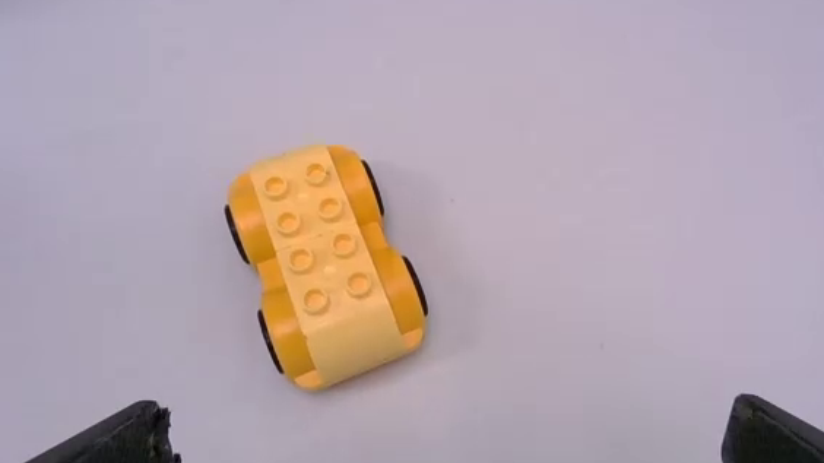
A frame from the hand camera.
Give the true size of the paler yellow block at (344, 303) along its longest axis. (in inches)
~3.5 inches

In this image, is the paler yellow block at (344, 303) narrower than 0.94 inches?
no

